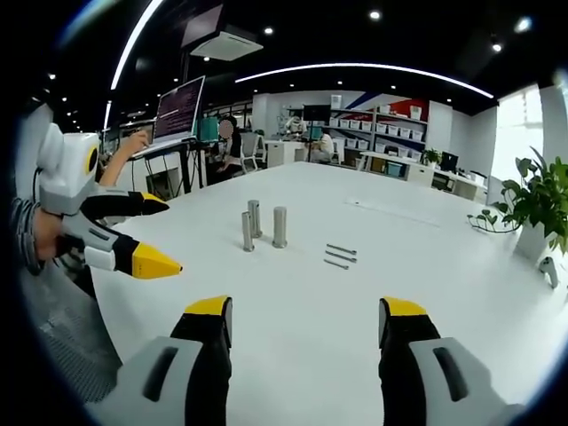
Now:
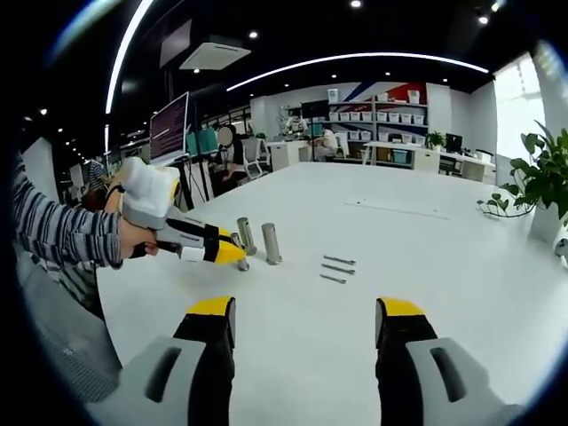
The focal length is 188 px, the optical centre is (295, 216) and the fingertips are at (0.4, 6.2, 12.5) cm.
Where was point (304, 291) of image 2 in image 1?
[310, 273]
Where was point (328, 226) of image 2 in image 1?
[330, 220]
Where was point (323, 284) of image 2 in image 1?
[326, 269]
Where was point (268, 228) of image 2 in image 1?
[279, 211]
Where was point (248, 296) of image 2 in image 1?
[251, 276]
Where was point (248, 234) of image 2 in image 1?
[257, 217]
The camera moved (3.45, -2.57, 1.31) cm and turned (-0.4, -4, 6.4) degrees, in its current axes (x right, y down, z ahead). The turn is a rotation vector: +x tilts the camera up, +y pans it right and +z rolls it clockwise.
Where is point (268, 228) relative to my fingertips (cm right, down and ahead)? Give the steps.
In image 1: (279, 211)
Lens distortion: small
With the camera's turn undone = (279, 211) rotated by (0.4, 4, -6.4) degrees = (292, 211)
Parallax in x = 292 - 268 = 24 px
Pixels from centre = 292 - 295 = -3 px
Depth = (focal length · move right - pixels from centre · move ahead) / parallax = (188 · 3.45 - (-3) · 1.31) / 24 = (648.6 - (-3.93)) / 24 = 652.53 / 24 = 27.2 cm
Right of the camera = (x - centre x) · depth / focal length = (268 - 295) · 27.2 / 188 = -3.9 cm
Down from the camera = (y - centre y) · depth / focal length = (228 - 216) · 27.2 / 188 = 1.7 cm
From the fingertips = (right, down, depth) - fingertips = (-3.9, 1.7, 27.2) - (0.4, 6.2, 12.5) = (-4.3, -4.5, 14.7) cm
Would closing now pinch that exact spot? no
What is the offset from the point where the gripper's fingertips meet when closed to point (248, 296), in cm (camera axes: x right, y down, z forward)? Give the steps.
In image 1: (251, 276)
Lens distortion: too large to triangulate
Estimated depth ≈ 22.7 cm
Right of the camera ≈ -6.2 cm
Down from the camera ≈ 10.6 cm
From the fingertips = (right, down, depth) - fingertips = (-6.2, 10.6, 22.7) - (0.4, 6.2, 12.5) = (-6.6, 4.4, 10.2) cm
Would closing now pinch that exact spot? no
